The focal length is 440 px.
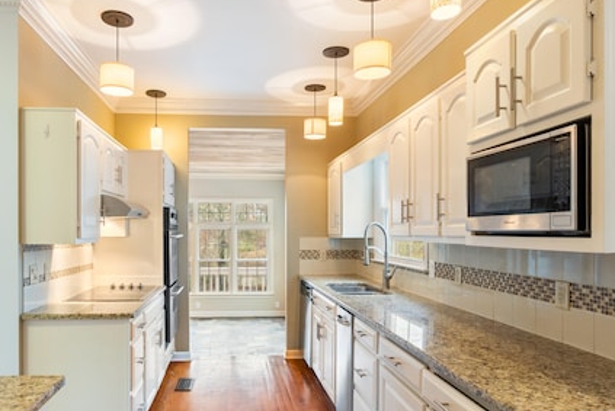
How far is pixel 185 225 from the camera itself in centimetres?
463

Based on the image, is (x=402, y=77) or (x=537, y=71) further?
(x=402, y=77)

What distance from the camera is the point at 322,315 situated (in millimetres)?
3660

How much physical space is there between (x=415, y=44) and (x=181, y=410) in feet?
10.7

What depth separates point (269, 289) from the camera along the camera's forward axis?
762 centimetres

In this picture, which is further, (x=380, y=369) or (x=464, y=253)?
(x=464, y=253)

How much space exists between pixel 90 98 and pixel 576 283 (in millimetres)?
3801

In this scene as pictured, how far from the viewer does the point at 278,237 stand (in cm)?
772

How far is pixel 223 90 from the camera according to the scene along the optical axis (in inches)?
171

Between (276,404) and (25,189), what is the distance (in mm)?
2448

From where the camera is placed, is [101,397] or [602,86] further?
[101,397]

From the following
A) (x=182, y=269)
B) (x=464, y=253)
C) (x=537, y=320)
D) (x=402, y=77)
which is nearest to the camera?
(x=537, y=320)

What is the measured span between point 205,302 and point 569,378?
21.4 ft

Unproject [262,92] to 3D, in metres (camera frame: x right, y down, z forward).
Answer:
(-0.46, -1.10, 4.42)

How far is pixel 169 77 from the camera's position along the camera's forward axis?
155 inches

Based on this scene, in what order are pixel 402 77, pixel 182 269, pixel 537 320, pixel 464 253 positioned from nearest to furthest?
pixel 537 320 → pixel 464 253 → pixel 402 77 → pixel 182 269

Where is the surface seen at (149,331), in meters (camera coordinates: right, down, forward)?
(-1.17, 0.93, 3.04)

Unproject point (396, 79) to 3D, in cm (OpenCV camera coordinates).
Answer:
(72, -104, 389)

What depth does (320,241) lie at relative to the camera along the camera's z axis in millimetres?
4846

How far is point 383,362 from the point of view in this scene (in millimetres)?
2185

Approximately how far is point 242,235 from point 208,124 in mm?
3267

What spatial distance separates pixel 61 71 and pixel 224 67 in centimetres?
128

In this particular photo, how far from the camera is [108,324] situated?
8.18 ft
